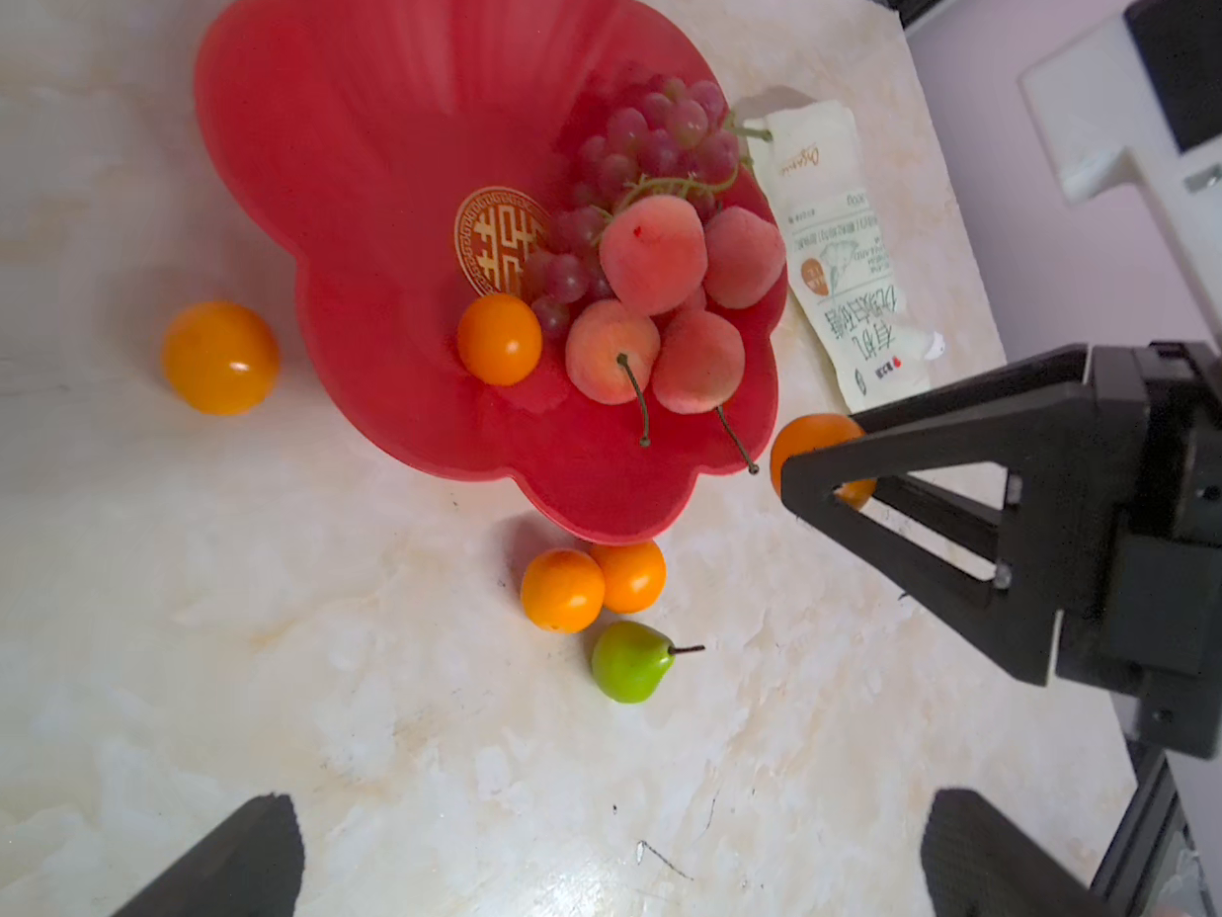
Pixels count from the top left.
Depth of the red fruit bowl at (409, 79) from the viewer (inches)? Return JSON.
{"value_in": 10.8}
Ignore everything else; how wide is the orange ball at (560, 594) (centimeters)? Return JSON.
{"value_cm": 3.2}
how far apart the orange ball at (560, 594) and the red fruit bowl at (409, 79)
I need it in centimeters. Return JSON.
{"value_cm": 20.6}
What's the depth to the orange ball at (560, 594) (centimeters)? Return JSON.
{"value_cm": 24.8}
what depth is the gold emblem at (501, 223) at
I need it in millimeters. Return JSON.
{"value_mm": 297}
